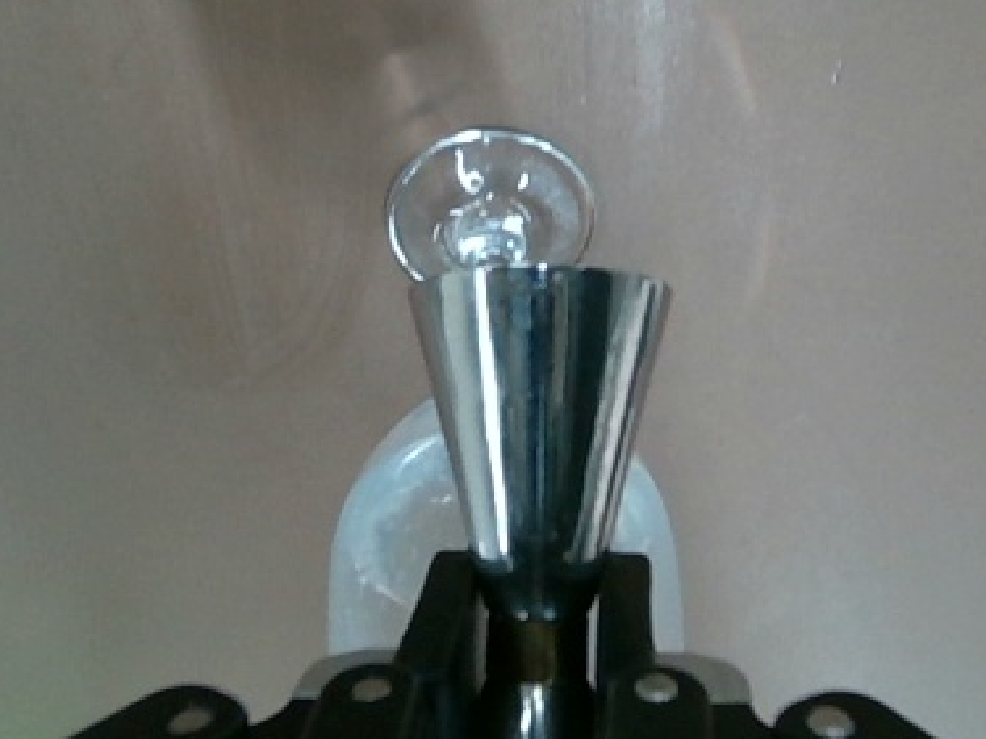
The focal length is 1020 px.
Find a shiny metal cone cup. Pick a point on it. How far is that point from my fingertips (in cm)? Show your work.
Where the fingertips would meet: pixel (538, 654), depth: about 16.4 cm
Shiny metal cone cup: pixel (537, 351), depth: about 14.2 cm
Ahead = object depth - fingertip depth = 14.2 - 16.4 = -2.2 cm
Right of the fingertips: about 0.1 cm
Down from the fingertips: about -5.1 cm
Distance = sqrt(ahead^2 + right^2 + down^2) = sqrt((-2.2)^2 + 0.1^2 + (-5.1)^2) = 5.6 cm
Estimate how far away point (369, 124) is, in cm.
31.8
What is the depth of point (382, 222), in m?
0.340
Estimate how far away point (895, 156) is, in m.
0.346
